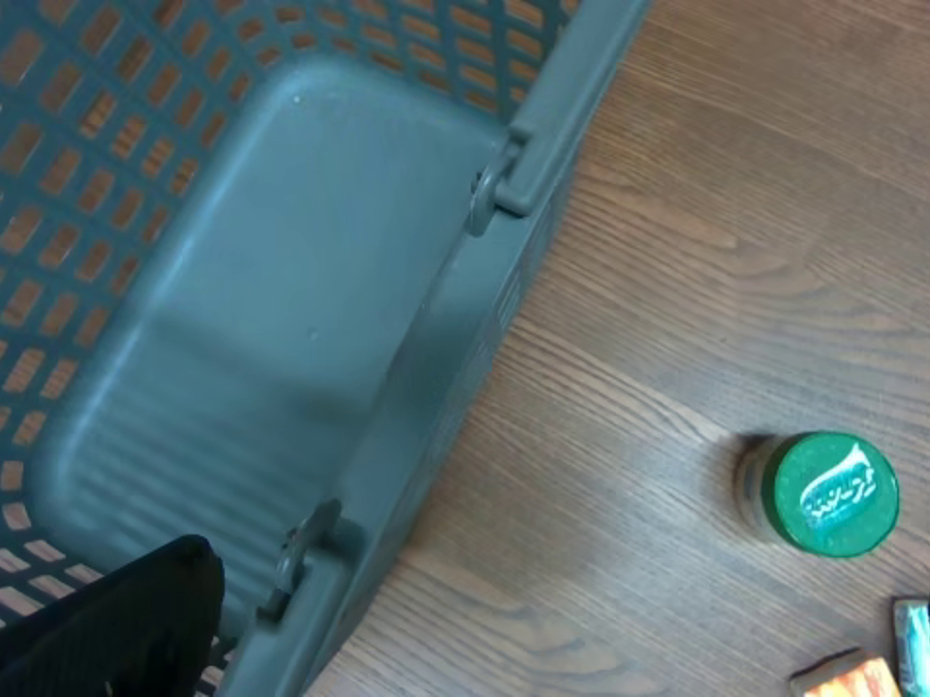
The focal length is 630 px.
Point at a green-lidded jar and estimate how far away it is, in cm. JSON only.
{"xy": [814, 481], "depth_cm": 32.6}
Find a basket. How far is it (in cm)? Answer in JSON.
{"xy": [250, 181], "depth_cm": 44.1}
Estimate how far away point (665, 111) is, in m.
0.46
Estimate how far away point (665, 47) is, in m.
0.47
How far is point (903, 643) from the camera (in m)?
0.37
